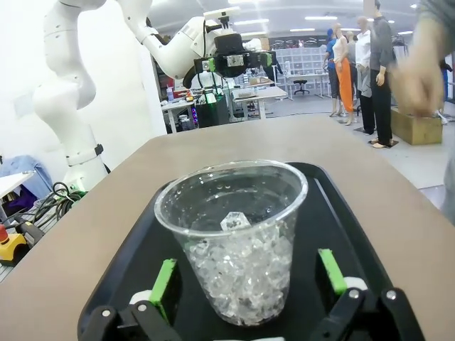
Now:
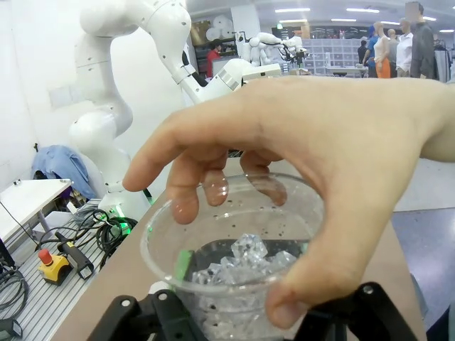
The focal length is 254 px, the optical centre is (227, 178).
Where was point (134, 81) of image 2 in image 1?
[98, 82]
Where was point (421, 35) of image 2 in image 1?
[378, 29]
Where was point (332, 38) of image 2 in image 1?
[291, 47]
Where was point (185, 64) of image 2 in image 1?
[148, 26]
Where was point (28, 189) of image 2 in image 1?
out of view
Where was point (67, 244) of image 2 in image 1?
[25, 223]
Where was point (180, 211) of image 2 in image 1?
moved
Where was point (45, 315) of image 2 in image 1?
out of view
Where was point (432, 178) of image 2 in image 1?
[401, 166]
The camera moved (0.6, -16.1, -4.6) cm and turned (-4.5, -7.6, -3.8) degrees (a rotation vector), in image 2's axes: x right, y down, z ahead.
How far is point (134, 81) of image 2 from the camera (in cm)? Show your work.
In image 1: (98, 82)
Lens distortion: too large to triangulate
Depth by eye ≈ 162.7 cm
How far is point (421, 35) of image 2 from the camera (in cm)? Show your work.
In image 1: (378, 29)
Lens distortion: too large to triangulate
Depth by eye ≈ 169.7 cm
